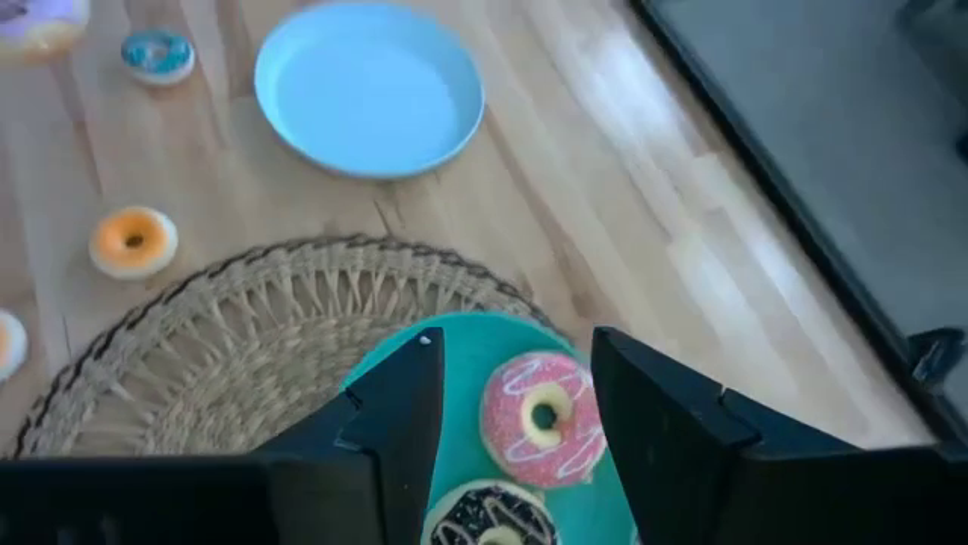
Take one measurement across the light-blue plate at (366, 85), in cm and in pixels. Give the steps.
Real span ≈ 18.5 cm
Edge pixels: (254, 85), (483, 94)
Span in the image = sqrt((483 - 254)^2 + (94 - 85)^2) = 229 px
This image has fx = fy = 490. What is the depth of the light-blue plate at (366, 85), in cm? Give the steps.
Distance from the camera = focal length * real span / span in the image = 490 * 18.5 / 229 = 39.6 cm
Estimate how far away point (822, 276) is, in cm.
45.1
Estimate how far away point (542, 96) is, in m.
0.463
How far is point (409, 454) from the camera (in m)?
0.072
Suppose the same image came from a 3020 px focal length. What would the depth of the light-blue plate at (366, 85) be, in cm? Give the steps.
Distance from the camera = focal length * real span / span in the image = 3020 * 18.5 / 229 = 244.0 cm
